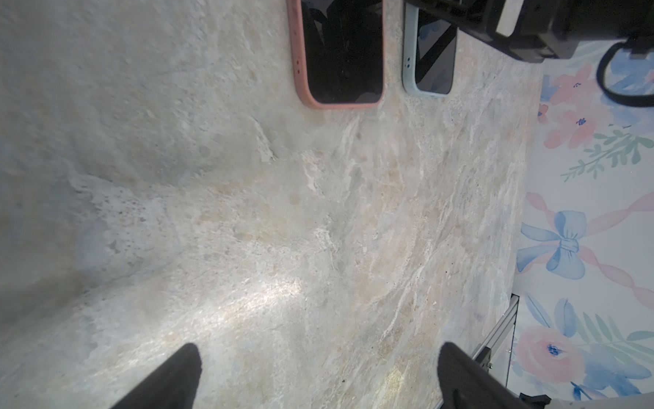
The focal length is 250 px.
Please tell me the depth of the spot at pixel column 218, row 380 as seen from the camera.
14.2 centimetres
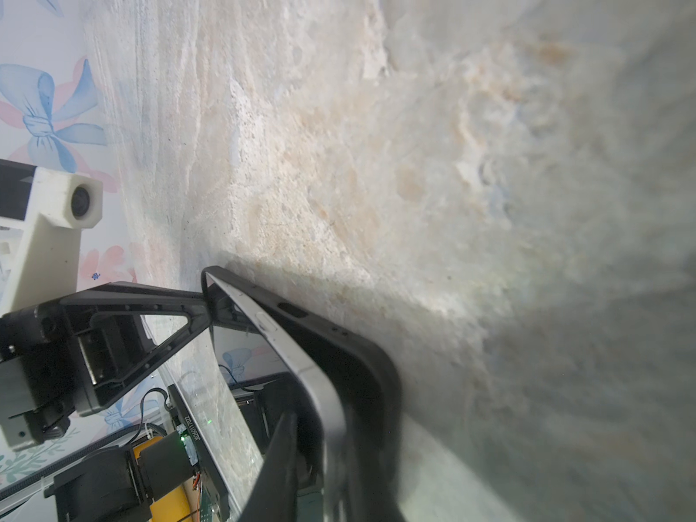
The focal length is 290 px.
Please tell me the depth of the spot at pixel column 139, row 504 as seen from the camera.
32.5 centimetres
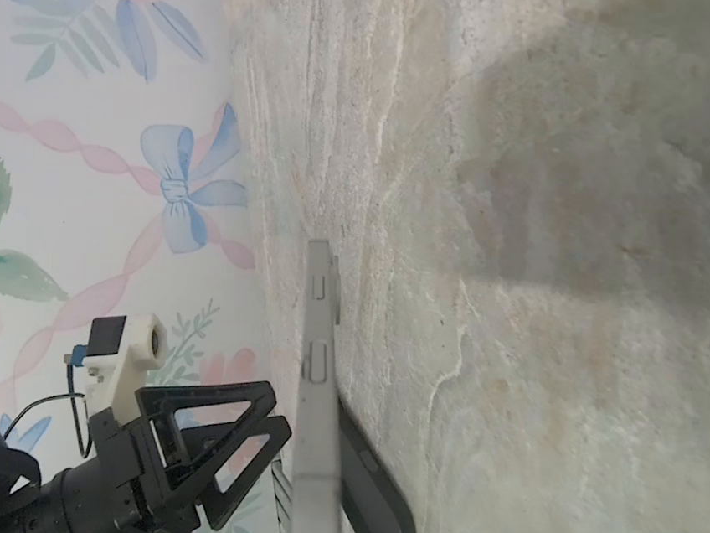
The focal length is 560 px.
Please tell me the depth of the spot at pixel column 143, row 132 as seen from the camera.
63.4 centimetres
